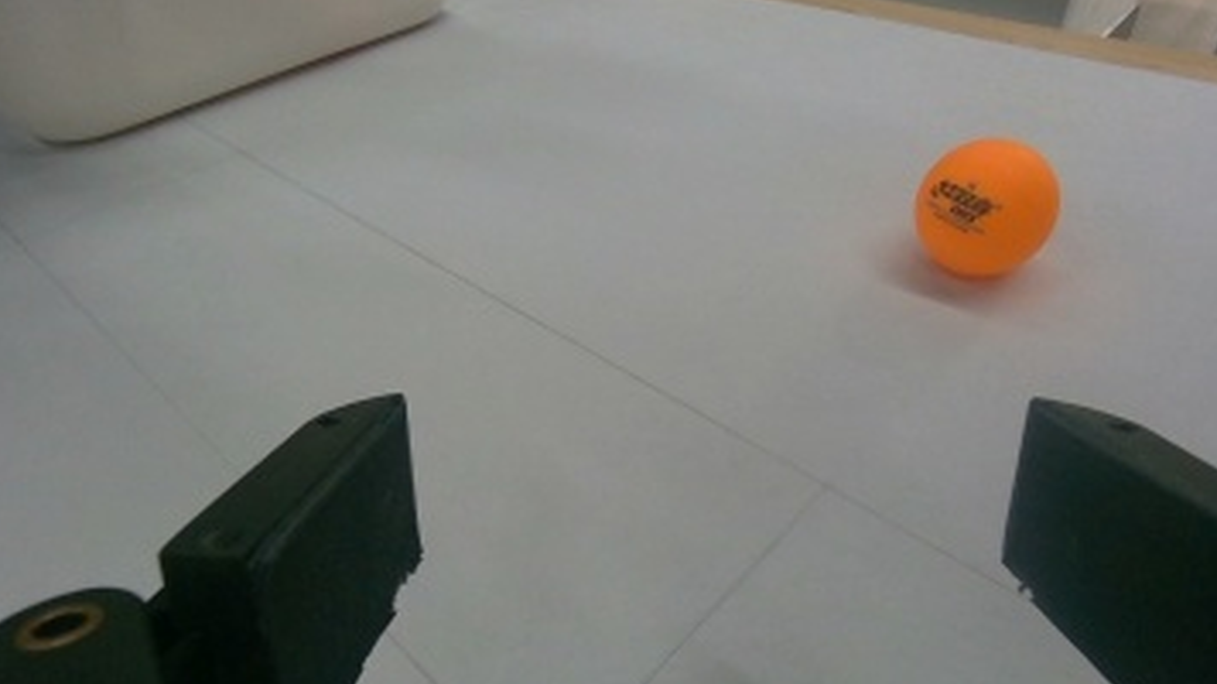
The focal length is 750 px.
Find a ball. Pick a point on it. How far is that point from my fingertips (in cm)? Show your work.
Where the fingertips would meet: pixel (700, 442), depth: about 11.2 cm
Ball: pixel (986, 206), depth: about 20.8 cm
Ahead = object depth - fingertip depth = 20.8 - 11.2 = 9.6 cm
Right of the fingertips: about 8.8 cm
Down from the fingertips: about -6.1 cm
Total distance = sqrt(ahead^2 + right^2 + down^2) = sqrt(9.6^2 + 8.8^2 + (-6.1)^2) = 14.4 cm
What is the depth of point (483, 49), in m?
0.407
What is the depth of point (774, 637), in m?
0.152
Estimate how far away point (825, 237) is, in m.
0.256
